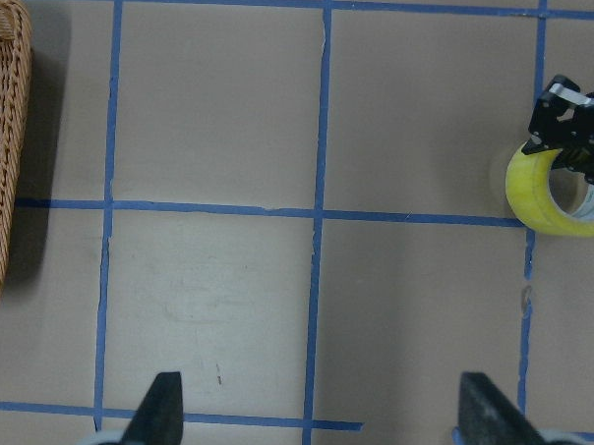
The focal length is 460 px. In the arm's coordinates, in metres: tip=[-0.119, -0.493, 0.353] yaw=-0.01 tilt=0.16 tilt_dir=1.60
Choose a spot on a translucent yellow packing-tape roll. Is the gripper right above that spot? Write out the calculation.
Translucent yellow packing-tape roll: at (529, 195)
Spot straight below the gripper: (298, 283)
Error right in the image ~ 0.228 m
Error up in the image ~ 0.089 m
Image right, in the arm's axes = (cos(yaw), sin(yaw)) = (cos(-0.01), sin(-0.01)) = (1.000, -0.010)
Image up, in the arm's axes = (-sin(yaw), cos(yaw)) = (0.010, 1.000)
Move = error right * image right + error up * image up = 0.228 * (1.000, -0.010) + 0.089 * (0.010, 1.000) = (0.229, 0.087) m
Goal = tip + move = (-0.119, -0.493) + (0.229, 0.087) = (0.110, -0.406) m
Length of the move = sqrt(0.229**2 + 0.087**2) = 0.245 m
Lined up (within 0.02 m)? 0.245 >= 0.02, so no
